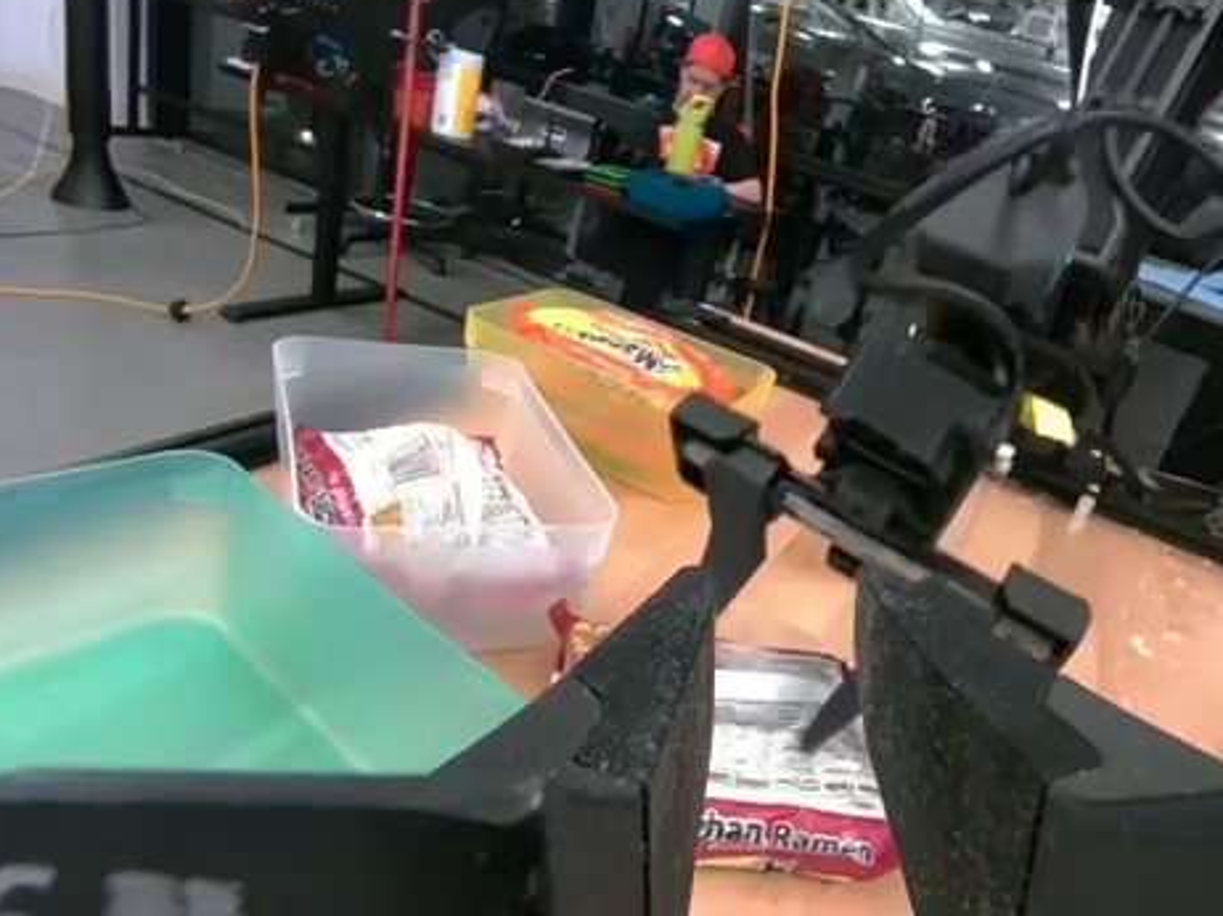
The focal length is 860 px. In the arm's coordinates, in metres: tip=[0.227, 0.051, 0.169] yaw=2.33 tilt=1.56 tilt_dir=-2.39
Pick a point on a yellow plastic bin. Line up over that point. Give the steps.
Yellow plastic bin: pixel (615, 364)
Where the gripper would land: below the picture
Error right in the picture ≈ -0.038 m
Error up in the picture ≈ 0.407 m
Picture right, in the arm's axes = (cos(yaw), sin(yaw)) = (cos(2.33), sin(2.33)) = (-0.688, 0.725)
Picture up, in the arm's axes = (-sin(yaw), cos(yaw)) = (-0.725, -0.688)
Move = error right · picture right + error up · picture up = -0.038 · (-0.688, 0.725) + 0.407 · (-0.725, -0.688) = (-0.269, -0.308) m
Target = tip + move = (0.227, 0.051) + (-0.269, -0.308) = (-0.042, -0.257) m
Length of the move = √((-0.269)² + (-0.308)²) = 0.409 m
Already lined up (within 0.02 m)? 0.409 ≥ 0.02, so no
